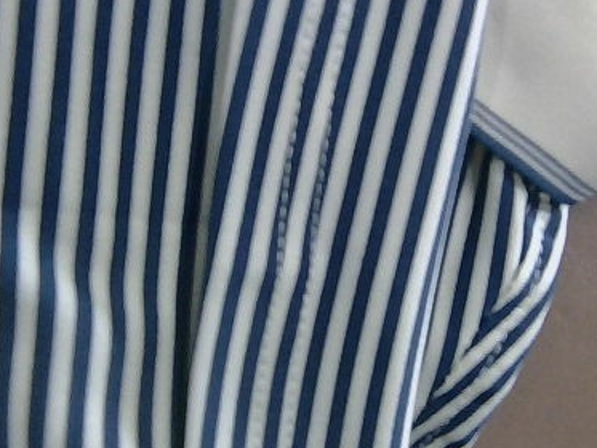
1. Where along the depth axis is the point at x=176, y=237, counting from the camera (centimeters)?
Approximately 13.7cm
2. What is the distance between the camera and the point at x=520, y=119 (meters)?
Approximately 0.145m
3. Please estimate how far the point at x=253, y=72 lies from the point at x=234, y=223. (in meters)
Approximately 0.027m
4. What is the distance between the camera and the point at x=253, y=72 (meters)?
Approximately 0.132m
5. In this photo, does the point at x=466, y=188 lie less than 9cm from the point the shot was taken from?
No
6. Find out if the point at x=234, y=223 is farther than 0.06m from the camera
Yes
